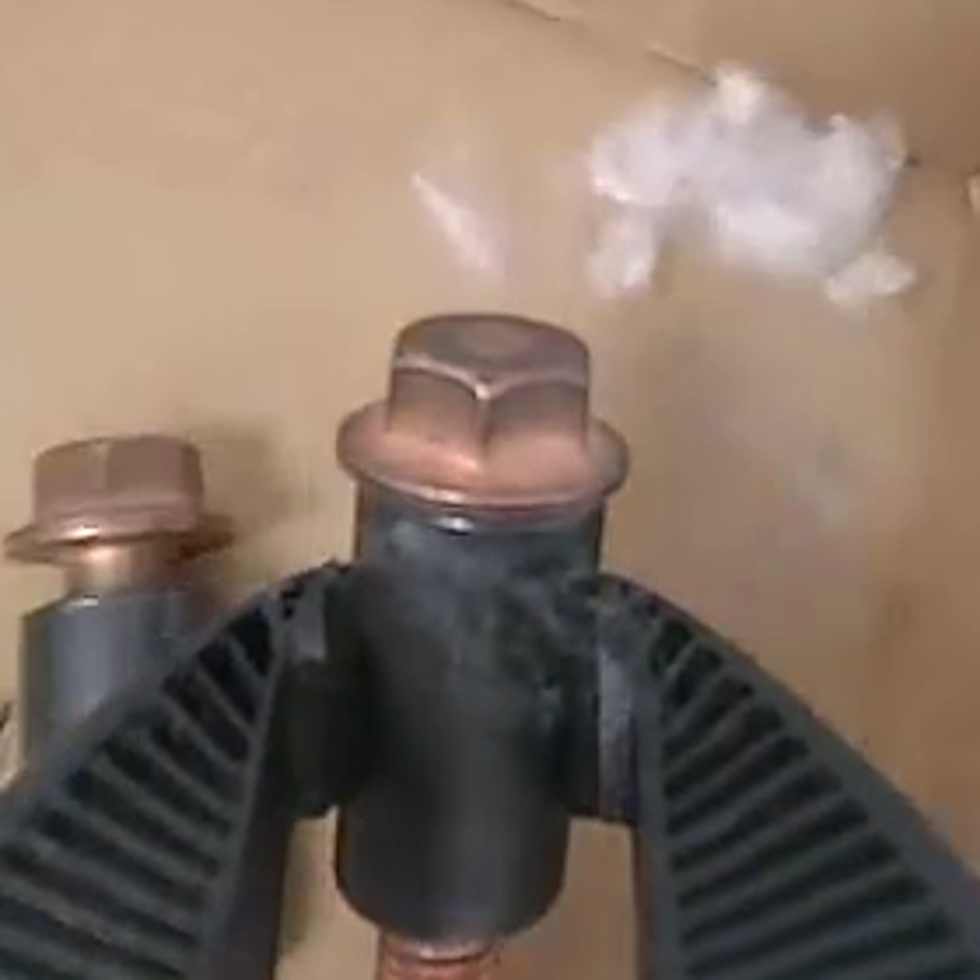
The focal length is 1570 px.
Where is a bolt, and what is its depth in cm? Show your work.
Position in the image: (481, 432)
Endpoints: (481, 316), (481, 519)
Size in the image = 519 - 316 = 203 px
Real size ≈ 1.6 cm
Depth = focal length × real size / size in the image = 1570 × 1.6 / 203 = 12.4 cm
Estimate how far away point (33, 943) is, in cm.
8.5
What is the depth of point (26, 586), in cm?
18.0
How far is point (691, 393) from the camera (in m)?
0.203
